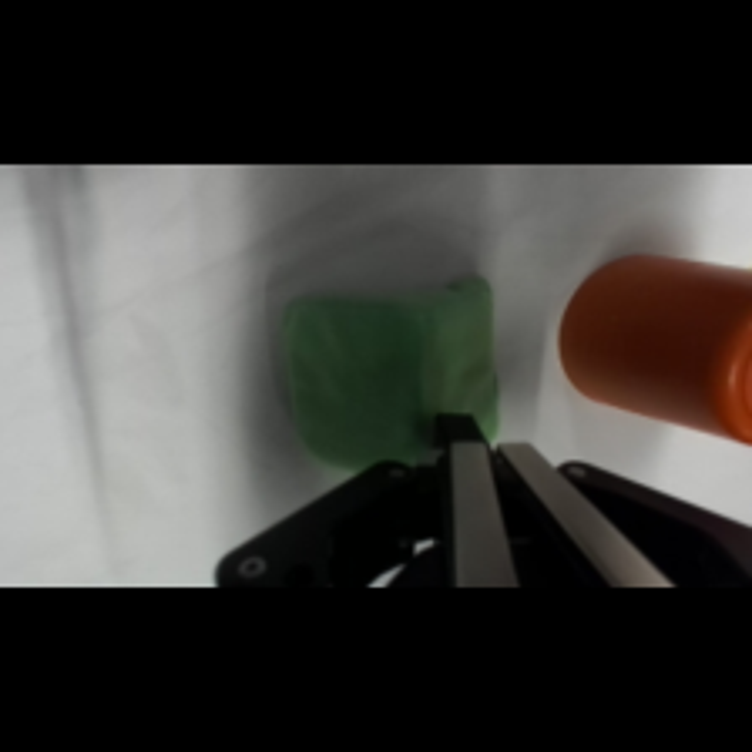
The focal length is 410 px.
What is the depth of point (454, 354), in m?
0.166
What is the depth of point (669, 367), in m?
0.154
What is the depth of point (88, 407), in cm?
19.1
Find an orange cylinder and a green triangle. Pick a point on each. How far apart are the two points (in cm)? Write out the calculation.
Orange cylinder: pixel (659, 350), depth ≈ 15.7 cm
Green triangle: pixel (391, 377), depth ≈ 15.9 cm
Difference across the image ≈ 10.4 cm
Depth difference = 15.9 − 15.7 = 0.2 cm
Straight-line distance = √(difference across the image² + depth difference²) = √(10.4² + 0.2²) = 10.4 cm
